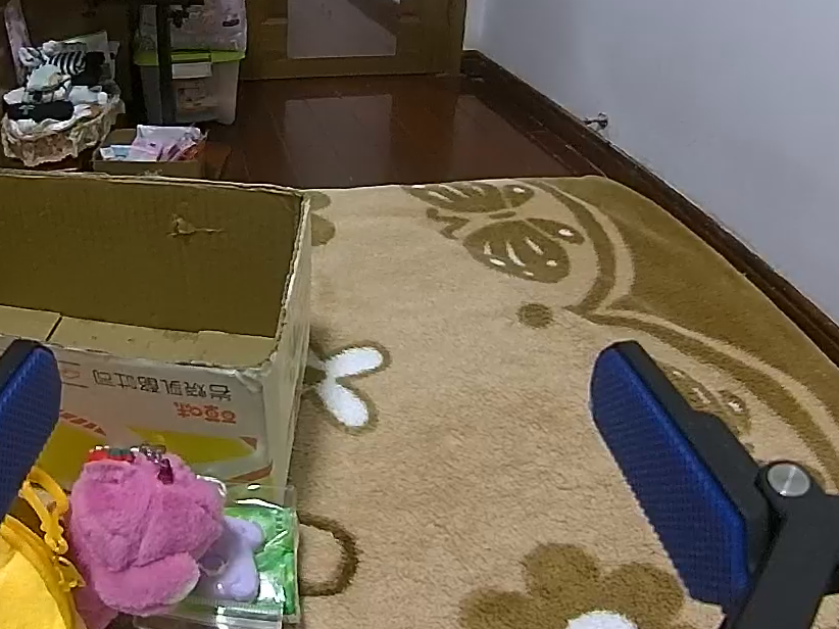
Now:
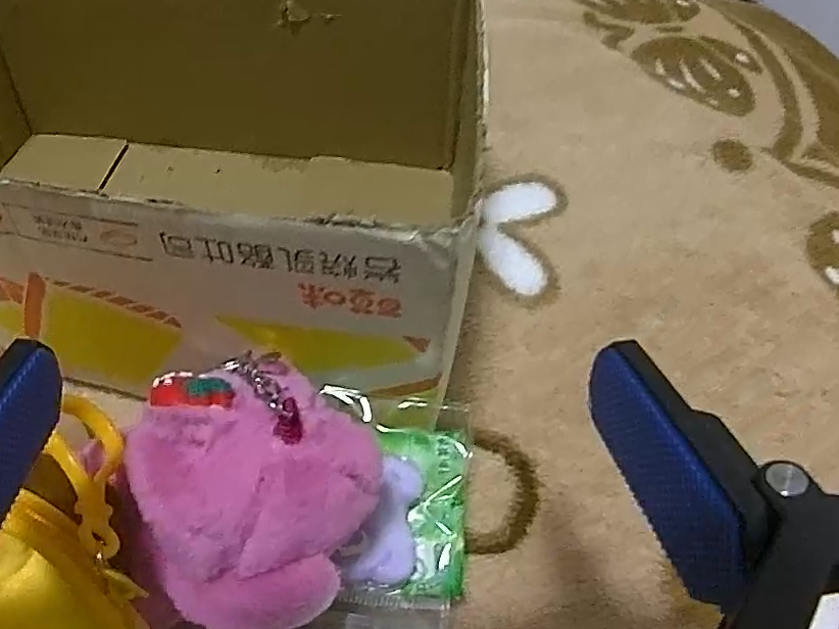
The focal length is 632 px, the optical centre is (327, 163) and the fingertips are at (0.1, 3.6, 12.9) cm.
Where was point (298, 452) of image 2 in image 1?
[171, 489]
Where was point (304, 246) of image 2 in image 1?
[175, 378]
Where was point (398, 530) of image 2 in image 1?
[246, 563]
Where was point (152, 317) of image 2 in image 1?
[86, 426]
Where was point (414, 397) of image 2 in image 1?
[257, 483]
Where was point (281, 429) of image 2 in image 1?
[161, 476]
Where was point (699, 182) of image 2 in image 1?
[504, 338]
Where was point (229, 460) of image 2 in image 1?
[132, 491]
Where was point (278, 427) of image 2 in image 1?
[159, 475]
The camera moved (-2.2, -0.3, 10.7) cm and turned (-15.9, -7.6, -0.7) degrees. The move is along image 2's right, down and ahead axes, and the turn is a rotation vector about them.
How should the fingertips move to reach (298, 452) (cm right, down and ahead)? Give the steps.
Same point in image 1: (171, 489)
Lens distortion: too large to triangulate
Estimated depth ≈ 11.4 cm
Right of the camera ≈ -0.6 cm
Down from the camera ≈ 5.6 cm
Offset = (right, down, depth) - fingertips = (-0.6, 5.6, 11.4) - (0.1, 3.6, 12.9) = (-0.7, 2.0, -1.5) cm
Would the fingertips close on that exact spot? maybe
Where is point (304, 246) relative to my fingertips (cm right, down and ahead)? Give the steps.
Same point in image 1: (175, 378)
Lens distortion: too large to triangulate
Estimated depth ≈ 13.3 cm
Right of the camera = (x - centre x) * depth / focal length = (304 - 327) * 13.3 / 632 = -0.5 cm
Down from the camera = (y - centre y) * depth / focal length = (246 - 163) * 13.3 / 632 = 1.7 cm
Offset = (right, down, depth) - fingertips = (-0.5, 1.7, 13.3) - (0.1, 3.6, 12.9) = (-0.6, -1.9, 0.4) cm
Would the fingertips close on that exact spot? maybe
